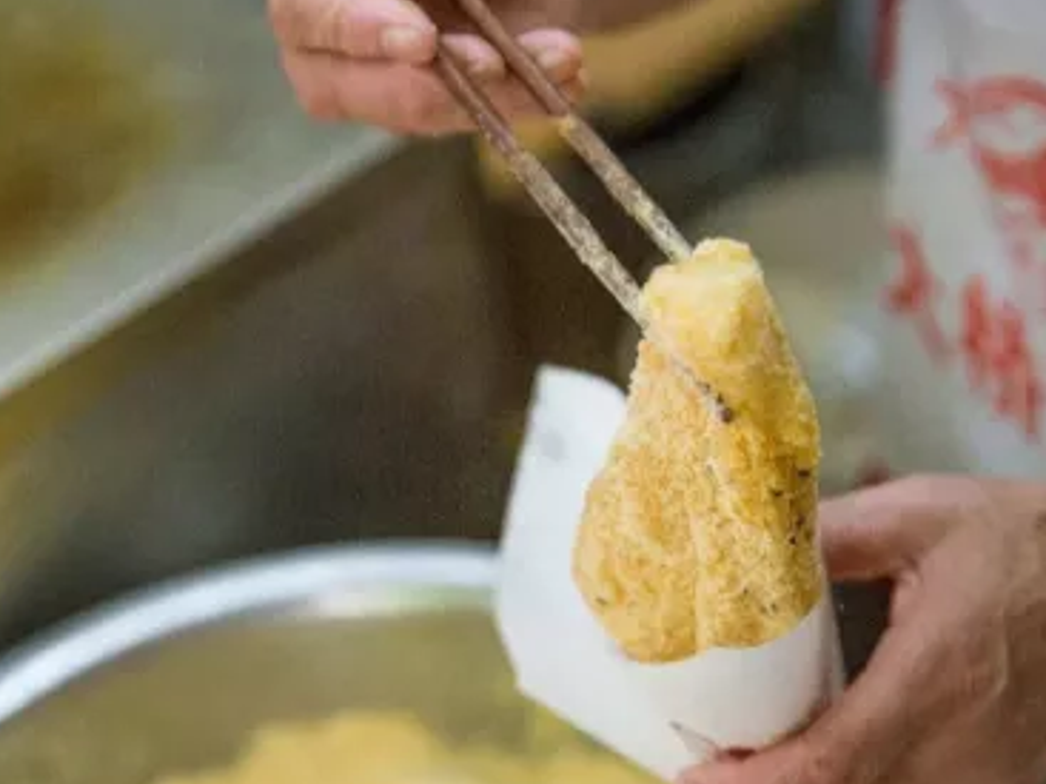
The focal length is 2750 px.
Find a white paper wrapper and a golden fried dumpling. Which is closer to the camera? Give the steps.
White paper wrapper: at (585, 648), depth ≈ 76.0 cm
Golden fried dumpling: at (705, 474), depth ≈ 67.7 cm
Comparison: 67.7 < 76.0
Answer: golden fried dumpling
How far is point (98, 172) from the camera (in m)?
1.016
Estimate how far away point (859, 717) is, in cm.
72.8
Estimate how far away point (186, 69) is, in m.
1.064
